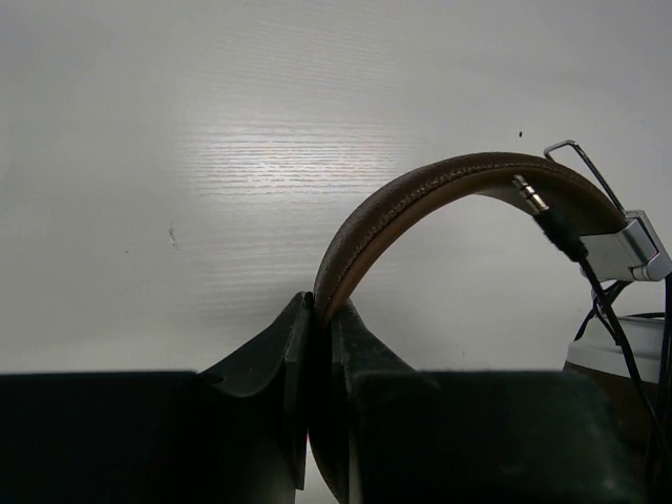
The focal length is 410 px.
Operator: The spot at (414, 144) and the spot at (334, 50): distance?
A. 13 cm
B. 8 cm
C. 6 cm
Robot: B
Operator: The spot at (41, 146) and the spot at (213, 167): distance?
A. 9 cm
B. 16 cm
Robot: A
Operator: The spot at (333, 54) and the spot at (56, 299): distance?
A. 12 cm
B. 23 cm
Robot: B
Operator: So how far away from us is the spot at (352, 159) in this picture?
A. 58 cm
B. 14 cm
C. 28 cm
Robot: C
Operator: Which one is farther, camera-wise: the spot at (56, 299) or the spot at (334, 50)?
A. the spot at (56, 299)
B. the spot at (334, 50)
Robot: B
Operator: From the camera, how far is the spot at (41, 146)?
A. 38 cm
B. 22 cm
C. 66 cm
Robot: B
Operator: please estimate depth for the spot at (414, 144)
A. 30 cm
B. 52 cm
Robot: A
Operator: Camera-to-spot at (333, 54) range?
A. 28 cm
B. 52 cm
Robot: A
